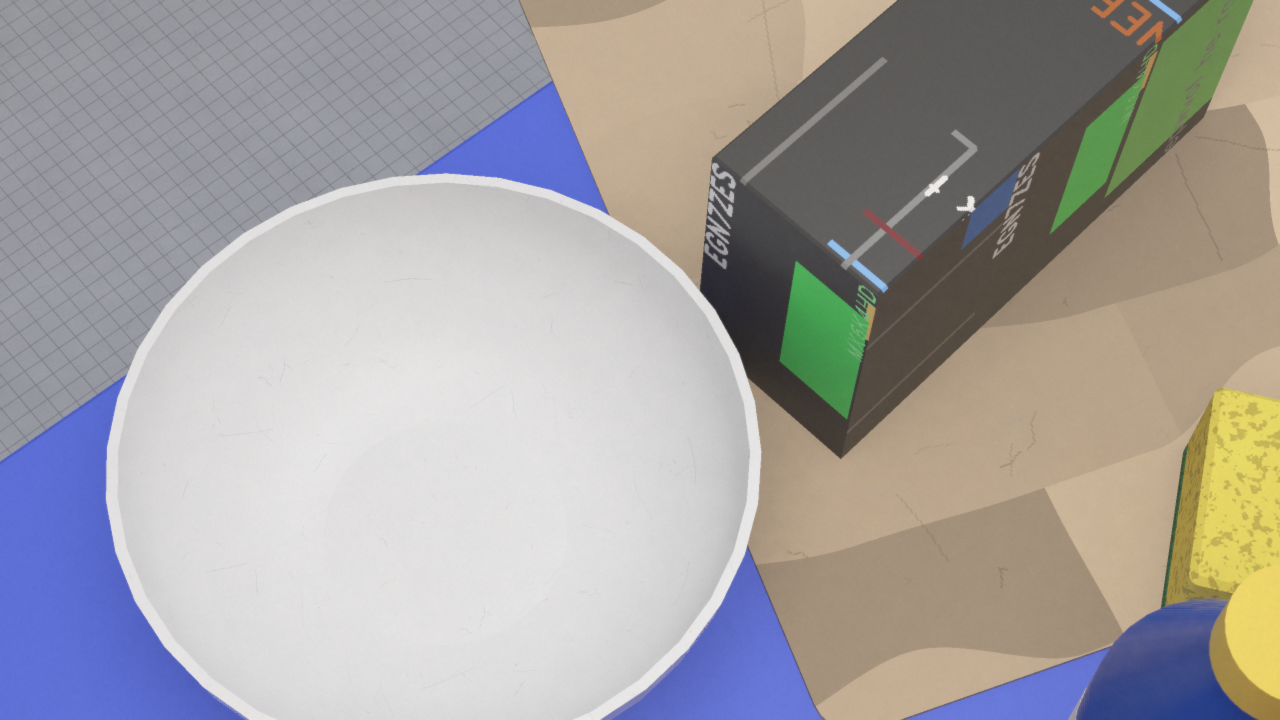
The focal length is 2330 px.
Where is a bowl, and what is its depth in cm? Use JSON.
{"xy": [434, 460], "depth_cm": 67.9}
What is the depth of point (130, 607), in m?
0.66
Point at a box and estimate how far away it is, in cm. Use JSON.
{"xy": [938, 184], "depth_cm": 61.3}
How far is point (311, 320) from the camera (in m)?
0.68
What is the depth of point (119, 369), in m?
1.45
